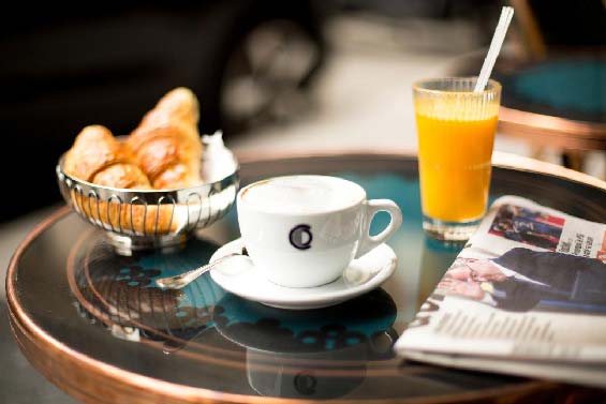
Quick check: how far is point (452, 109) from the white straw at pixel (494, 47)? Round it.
0.07 meters.
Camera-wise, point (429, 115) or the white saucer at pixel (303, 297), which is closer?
The white saucer at pixel (303, 297).
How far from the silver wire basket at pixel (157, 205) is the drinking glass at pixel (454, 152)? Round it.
0.28 meters.
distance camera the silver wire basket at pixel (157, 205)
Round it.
0.99 meters.
